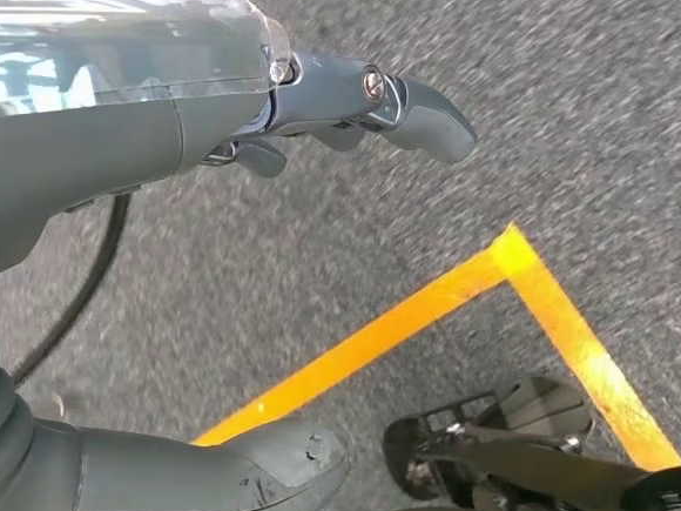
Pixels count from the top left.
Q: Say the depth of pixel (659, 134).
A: Roughly 57.8 cm.
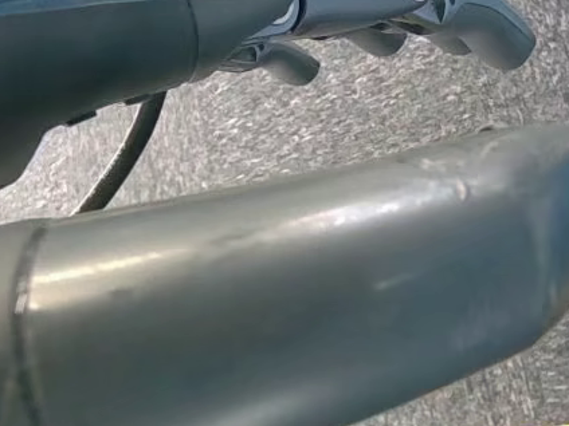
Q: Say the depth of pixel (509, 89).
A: Roughly 65.4 cm.
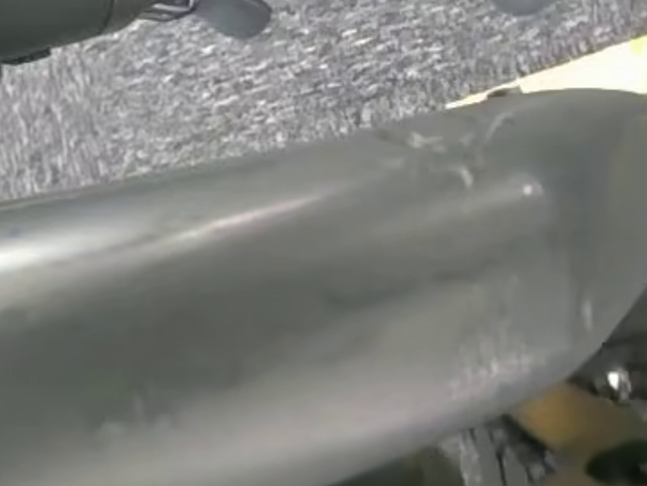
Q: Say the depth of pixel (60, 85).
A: Roughly 82.1 cm.
